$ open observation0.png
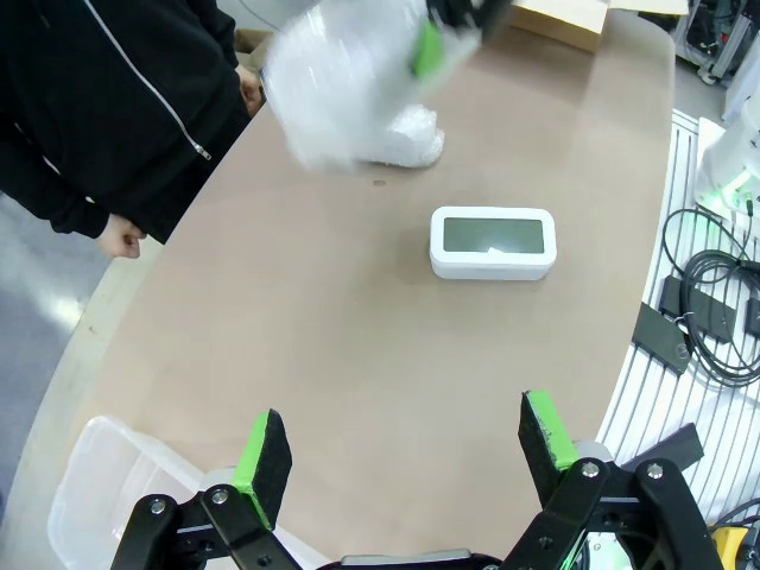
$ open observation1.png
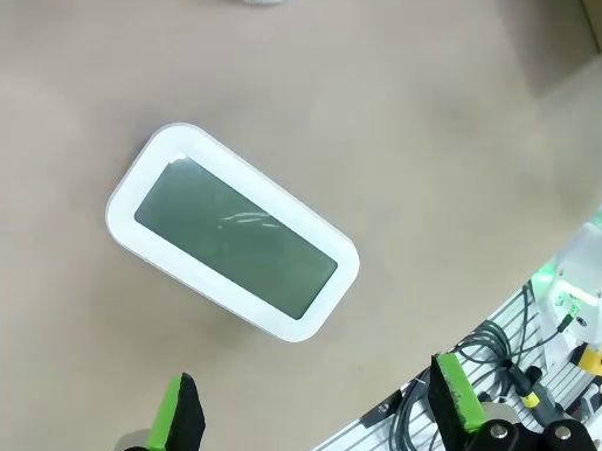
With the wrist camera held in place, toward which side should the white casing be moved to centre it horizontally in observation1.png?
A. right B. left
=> A
